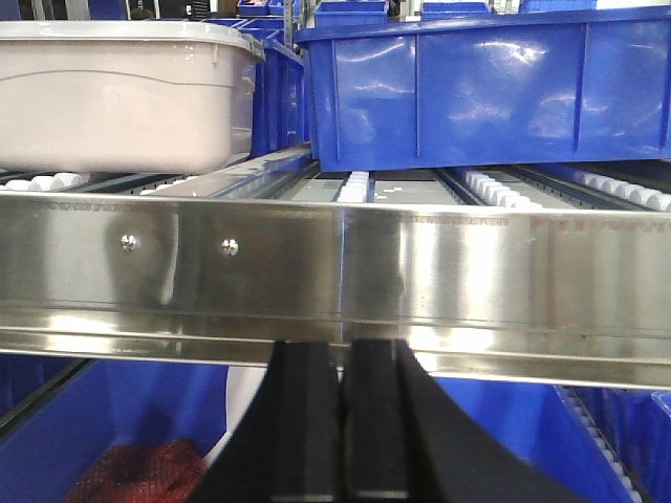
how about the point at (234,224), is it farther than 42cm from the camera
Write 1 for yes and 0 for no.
0
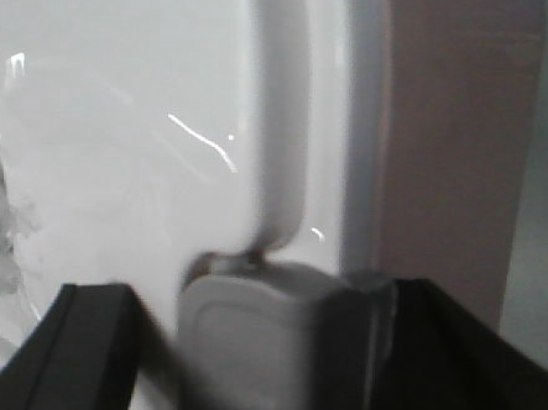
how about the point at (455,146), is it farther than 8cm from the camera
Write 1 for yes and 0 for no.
1
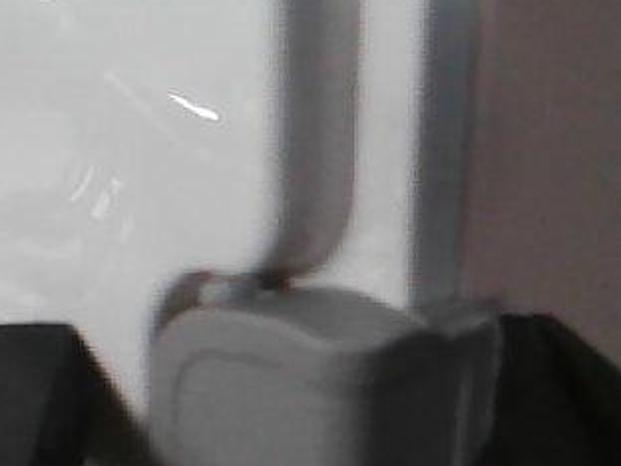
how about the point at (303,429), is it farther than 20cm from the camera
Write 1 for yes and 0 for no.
0
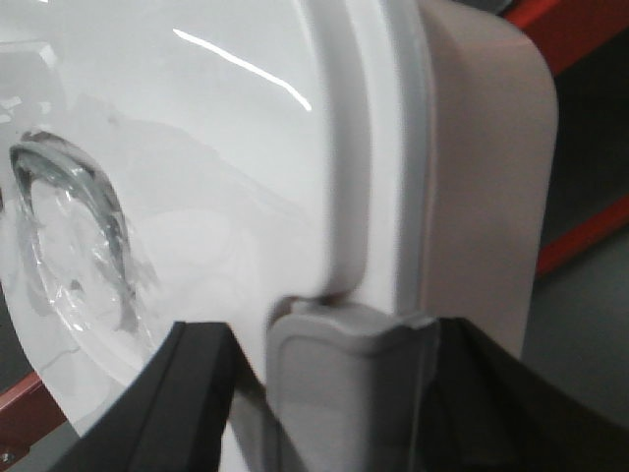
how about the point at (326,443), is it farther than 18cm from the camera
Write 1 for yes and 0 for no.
0
